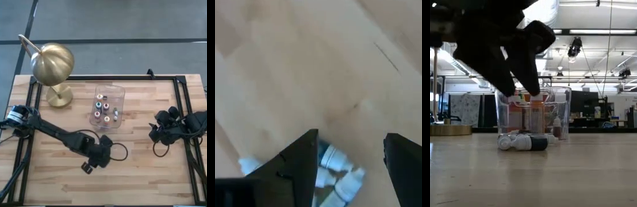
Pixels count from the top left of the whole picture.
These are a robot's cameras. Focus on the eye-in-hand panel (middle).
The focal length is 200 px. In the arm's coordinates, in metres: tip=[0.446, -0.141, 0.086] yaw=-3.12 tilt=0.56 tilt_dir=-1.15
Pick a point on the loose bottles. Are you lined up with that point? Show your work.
Loose bottles: at (335, 159)
Where the gripper would land: (366, 138)
Error right in the image: about -0.026 m
Error up in the image: about -0.017 m
Image right, in the arm's axes = (cos(yaw), sin(yaw)) = (cos(-3.12), sin(-3.12)) = (-1.000, -0.022)
Image up, in the arm's axes = (-sin(yaw), cos(yaw)) = (0.022, -1.000)
Move = error right * image right + error up * image up = -0.026 * (-1.000, -0.022) + (-0.017) * (0.022, -1.000) = (0.026, 0.018) m
New position = tip + move = (0.446, -0.141) + (0.026, 0.018) = (0.472, -0.123) m
Length of the move = sqrt(0.026^2 + 0.018^2) = 0.032 m
Lined up (within 0.02 m)? 0.032 >= 0.02, so no
